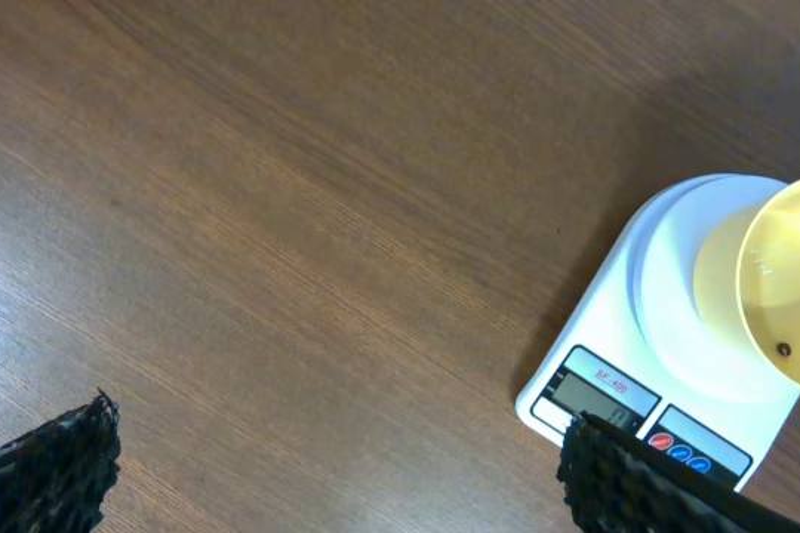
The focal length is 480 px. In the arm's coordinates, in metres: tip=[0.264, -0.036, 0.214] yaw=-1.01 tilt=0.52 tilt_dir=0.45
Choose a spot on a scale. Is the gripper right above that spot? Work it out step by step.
Scale: pixel (639, 369)
Spot straight below the gripper: (325, 338)
Error right in the image ≈ 0.202 m
Error up in the image ≈ -0.017 m
Image right, in the arm's axes = (cos(yaw), sin(yaw)) = (cos(-1.01), sin(-1.01)) = (0.532, -0.847)
Image up, in the arm's axes = (-sin(yaw), cos(yaw)) = (0.847, 0.532)
Move = error right × image right + error up × image up = 0.202 × (0.532, -0.847) + (-0.017) × (0.847, 0.532) = (0.093, -0.180) m
New position = tip + move = (0.264, -0.036) + (0.093, -0.180) = (0.357, -0.216) m
Distance to move = √(0.093² + (-0.180)²) = 0.203 m
Lined up (within 0.02 m)? 0.203 ≥ 0.02, so no
